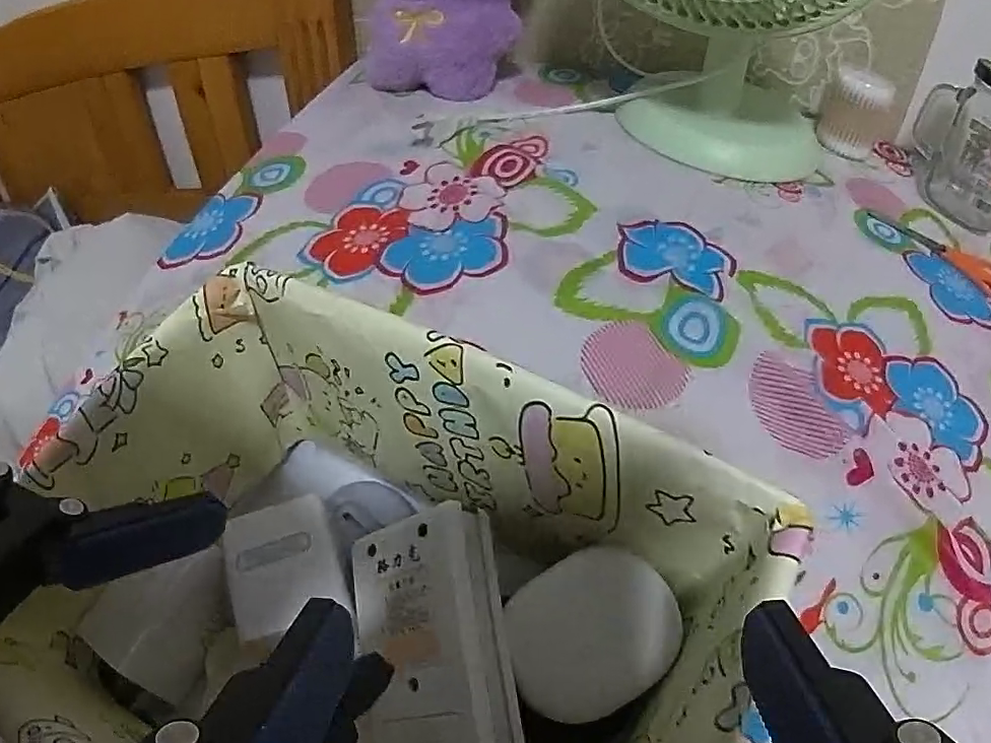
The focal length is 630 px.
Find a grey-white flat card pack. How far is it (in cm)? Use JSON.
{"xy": [440, 695], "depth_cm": 16.1}
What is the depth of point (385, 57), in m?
0.445
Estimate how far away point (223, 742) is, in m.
0.070
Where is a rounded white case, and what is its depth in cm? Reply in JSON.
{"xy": [592, 645], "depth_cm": 17.4}
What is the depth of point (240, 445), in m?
0.216
